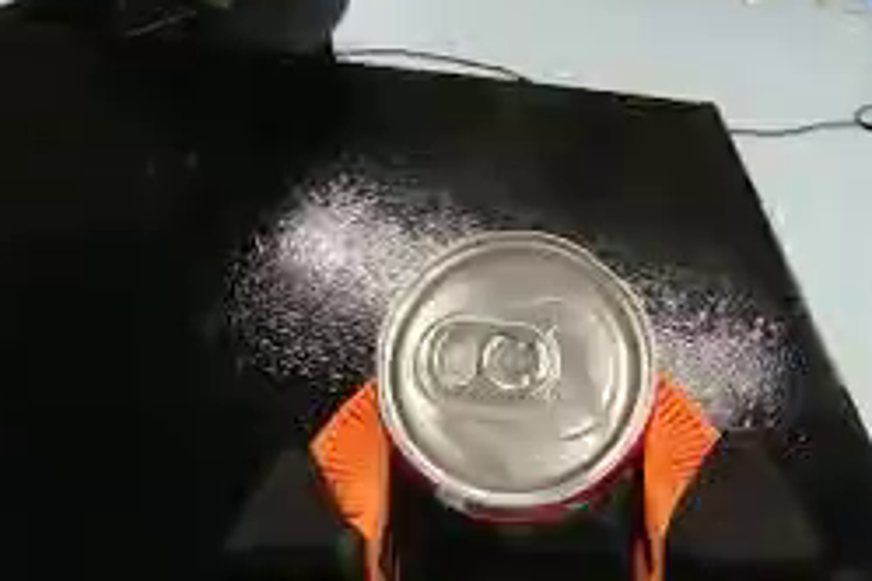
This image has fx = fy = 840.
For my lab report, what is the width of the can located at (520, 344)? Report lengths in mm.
57 millimetres, roughly.
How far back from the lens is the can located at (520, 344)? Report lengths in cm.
It's roughly 17.5 centimetres from the lens.
